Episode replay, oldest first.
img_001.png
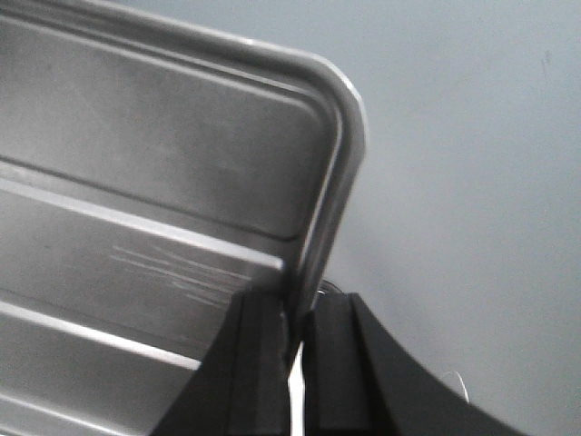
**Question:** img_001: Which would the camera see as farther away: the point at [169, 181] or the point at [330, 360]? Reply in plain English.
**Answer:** Of the point at [169, 181] and the point at [330, 360], the one with the larger depth is the point at [169, 181].

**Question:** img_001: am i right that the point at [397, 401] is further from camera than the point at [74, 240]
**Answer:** nope

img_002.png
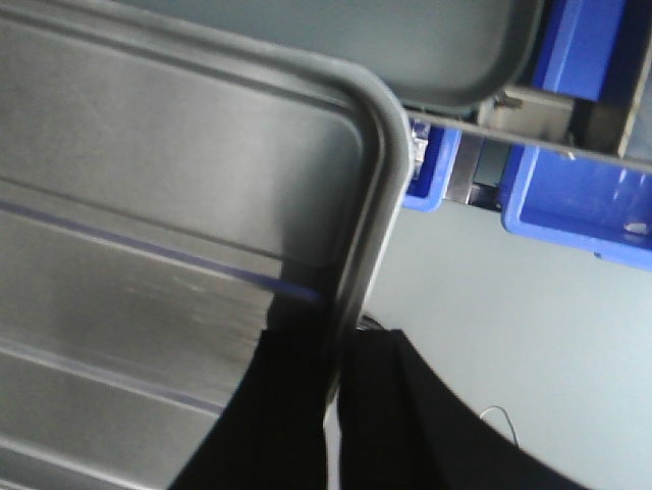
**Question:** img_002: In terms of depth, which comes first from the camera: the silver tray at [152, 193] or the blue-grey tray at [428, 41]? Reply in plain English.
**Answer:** Comparing how far the silver tray at [152, 193] and the blue-grey tray at [428, 41] are from the camera, the nearer is the silver tray.

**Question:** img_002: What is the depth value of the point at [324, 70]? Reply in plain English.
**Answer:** From the look of it, the point at [324, 70] is 102 mm from the camera.

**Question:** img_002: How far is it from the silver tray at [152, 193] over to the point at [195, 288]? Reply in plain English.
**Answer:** Measured in 3D, the distance from the silver tray at [152, 193] to the point at [195, 288] is 29 mm.

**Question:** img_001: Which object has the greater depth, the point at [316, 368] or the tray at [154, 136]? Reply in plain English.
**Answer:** Depth comparison of the point at [316, 368] and the tray at [154, 136]: the farther is the tray at [154, 136].

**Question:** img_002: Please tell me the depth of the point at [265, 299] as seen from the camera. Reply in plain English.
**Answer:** The point at [265, 299] appears at a camera distance of 140 mm.

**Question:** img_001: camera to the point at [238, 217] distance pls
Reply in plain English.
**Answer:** Relative to the camera, the point at [238, 217] sits at a depth of 116 mm.

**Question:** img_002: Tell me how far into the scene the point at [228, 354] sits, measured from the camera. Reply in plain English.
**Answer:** The distance from the camera to the point at [228, 354] comes out to 144 mm.

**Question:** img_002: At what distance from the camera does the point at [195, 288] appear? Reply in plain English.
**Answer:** Along the camera's viewing axis, the point at [195, 288] is 142 mm out.

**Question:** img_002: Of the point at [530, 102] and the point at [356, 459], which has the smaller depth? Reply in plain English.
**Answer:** Of the point at [356, 459] and the point at [530, 102], the one nearer the lens is the point at [356, 459].

